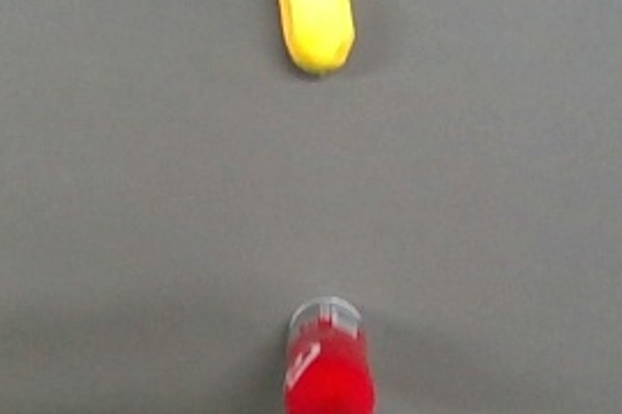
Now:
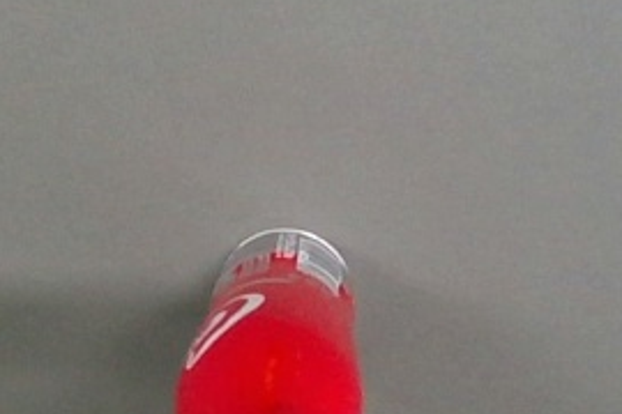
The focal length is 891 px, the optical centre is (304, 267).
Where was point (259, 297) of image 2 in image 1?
[318, 346]
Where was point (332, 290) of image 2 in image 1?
[353, 335]
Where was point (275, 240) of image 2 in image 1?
[318, 308]
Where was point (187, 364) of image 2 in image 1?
[288, 385]
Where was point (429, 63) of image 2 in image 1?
[391, 200]
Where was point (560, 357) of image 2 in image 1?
[489, 353]
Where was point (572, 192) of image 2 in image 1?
[481, 259]
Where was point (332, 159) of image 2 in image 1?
[344, 258]
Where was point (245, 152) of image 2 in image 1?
[294, 260]
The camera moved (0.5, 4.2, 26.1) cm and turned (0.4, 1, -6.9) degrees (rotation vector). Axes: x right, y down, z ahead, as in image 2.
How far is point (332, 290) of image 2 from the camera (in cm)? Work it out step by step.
Match in image 1: (353, 335)
Lens distortion: small
Corrected for the turn = (353, 335) rotated by (-0.4, -1, 6.9) degrees = (329, 346)
Parallax in y = 346 − 290 = 56 px
Pixels from centre = 346 − 267 = 79 px
Depth = (focal length × move down − pixels from centre × move ahead) / parallax = (891 × 4.2 − 79 × 26.1) / 56 = (3742.2 − 2061.9) / 56 = 1680.3 / 56 = 30.0 cm
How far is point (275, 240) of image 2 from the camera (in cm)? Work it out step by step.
Match in image 1: (318, 308)
Lens distortion: small
Corrected for the turn = (318, 308) rotated by (-0.4, -1, 6.9) degrees = (297, 315)
Parallax in y = 315 − 240 = 75 px
Pixels from centre = 315 − 267 = 48 px
Depth = (focal length × move down − pixels from centre × move ahead) / parallax = (891 × 4.2 − 48 × 26.1) / 75 = (3742.2 − 1252.8) / 75 = 2489.4 / 75 = 33.2 cm
